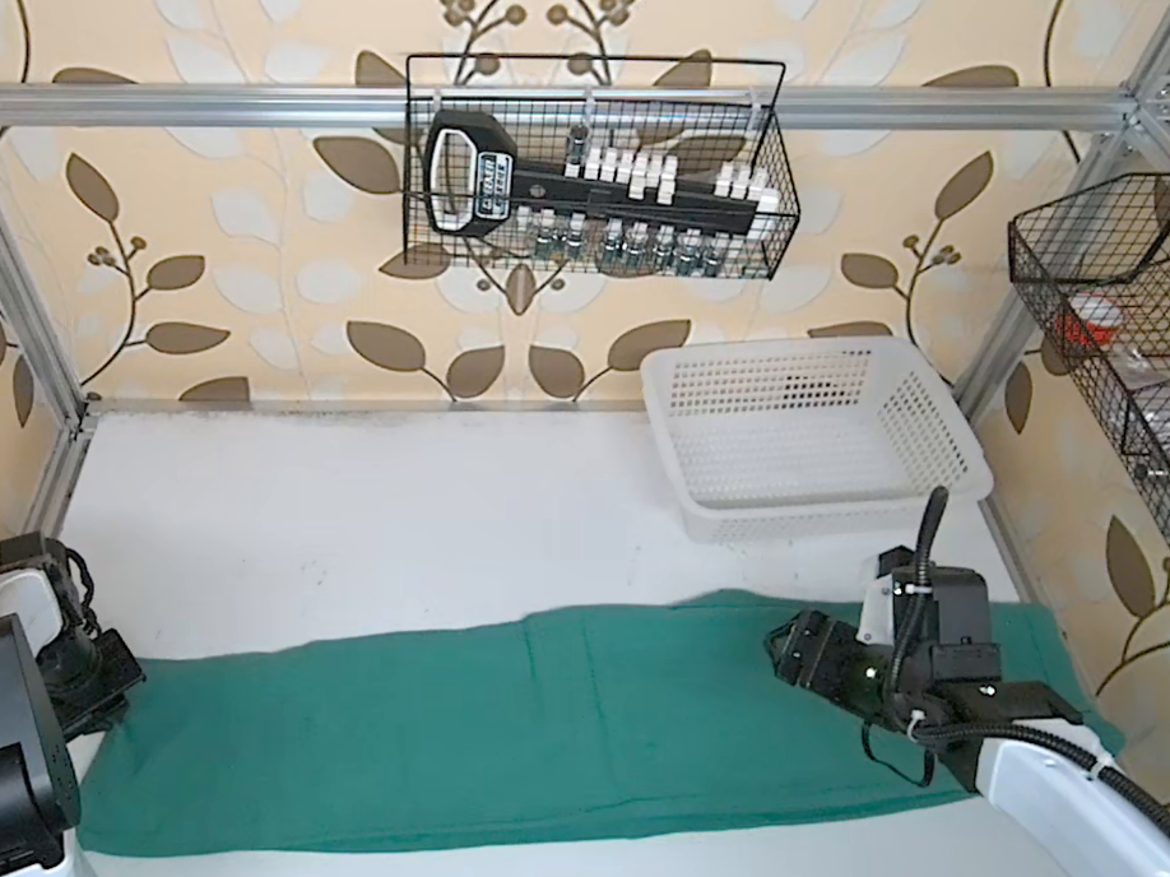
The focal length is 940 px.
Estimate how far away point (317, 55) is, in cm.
91.3
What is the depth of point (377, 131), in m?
0.970
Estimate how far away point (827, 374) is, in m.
1.174
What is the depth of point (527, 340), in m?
1.192
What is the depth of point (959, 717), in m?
0.621
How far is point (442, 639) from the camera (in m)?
1.000
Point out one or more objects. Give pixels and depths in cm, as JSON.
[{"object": "white plastic laundry basket", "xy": [835, 435], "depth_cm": 119.8}, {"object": "black handheld tool in basket", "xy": [477, 179], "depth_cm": 86.2}, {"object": "red capped item in basket", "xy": [1091, 312], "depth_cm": 89.0}]
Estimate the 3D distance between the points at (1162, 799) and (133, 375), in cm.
125.4
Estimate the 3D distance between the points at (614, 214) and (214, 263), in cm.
48.8
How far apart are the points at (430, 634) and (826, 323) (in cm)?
62.8
